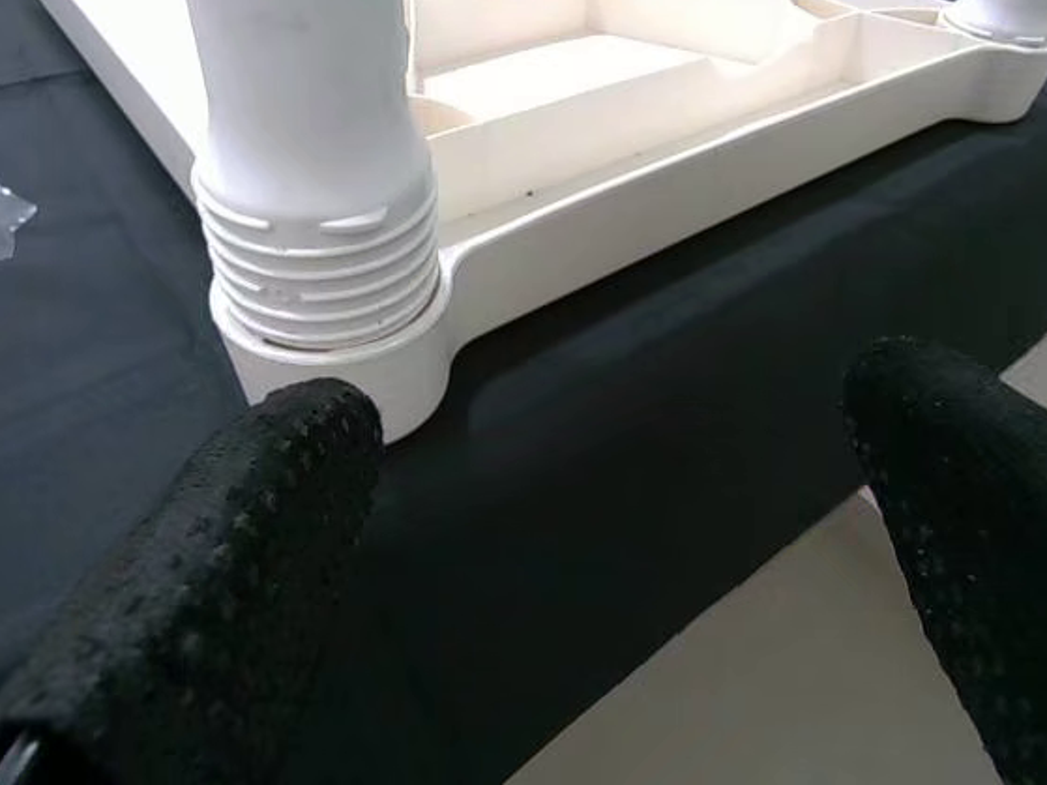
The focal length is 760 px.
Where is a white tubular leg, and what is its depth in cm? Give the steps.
Pixel: (315, 177)
Endpoints: (211, 122), (406, 103)
Size in the image = √((406 - 211)² + (122 - 103)²) = 196 px
True size ≈ 3.6 cm
Depth = focal length · true size / size in the image = 760 · 3.6 / 196 = 14.0 cm
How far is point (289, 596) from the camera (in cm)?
7.1
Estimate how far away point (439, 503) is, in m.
0.19
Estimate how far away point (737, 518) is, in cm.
26.6
